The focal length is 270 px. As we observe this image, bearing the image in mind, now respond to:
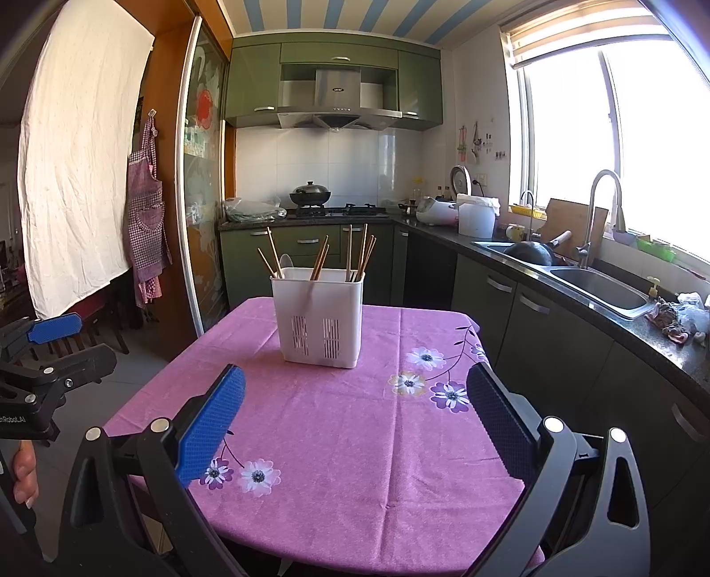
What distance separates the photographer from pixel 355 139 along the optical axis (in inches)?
85.87

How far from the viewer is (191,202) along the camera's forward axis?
1311mm

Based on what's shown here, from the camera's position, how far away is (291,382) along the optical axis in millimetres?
419

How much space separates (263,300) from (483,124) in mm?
1850

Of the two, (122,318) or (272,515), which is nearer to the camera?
(272,515)

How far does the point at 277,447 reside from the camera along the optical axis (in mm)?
295

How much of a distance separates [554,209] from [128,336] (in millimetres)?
3102

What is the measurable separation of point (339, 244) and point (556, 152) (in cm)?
159.5

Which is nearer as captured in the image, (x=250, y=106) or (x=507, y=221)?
(x=507, y=221)

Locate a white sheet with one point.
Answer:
(76, 164)

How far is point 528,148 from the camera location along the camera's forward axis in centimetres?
129.0

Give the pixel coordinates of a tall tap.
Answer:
[592, 199]

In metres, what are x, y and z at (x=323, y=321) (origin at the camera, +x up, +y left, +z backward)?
(-0.044, 0.046, -0.426)

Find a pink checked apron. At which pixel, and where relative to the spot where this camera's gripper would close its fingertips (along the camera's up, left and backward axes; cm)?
[147,213], offset (44.0, 104.9, -93.3)

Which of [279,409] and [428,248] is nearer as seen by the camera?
[279,409]

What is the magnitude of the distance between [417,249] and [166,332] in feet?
5.366

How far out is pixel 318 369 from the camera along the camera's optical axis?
45.3 centimetres

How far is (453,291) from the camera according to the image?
3.973 ft

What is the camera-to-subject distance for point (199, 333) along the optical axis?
139.4 cm

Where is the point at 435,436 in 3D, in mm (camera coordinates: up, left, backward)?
(-189, -108, -312)

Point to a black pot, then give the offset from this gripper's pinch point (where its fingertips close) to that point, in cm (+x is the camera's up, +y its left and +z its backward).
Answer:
(311, 194), offset (76.6, 30.8, -179.7)
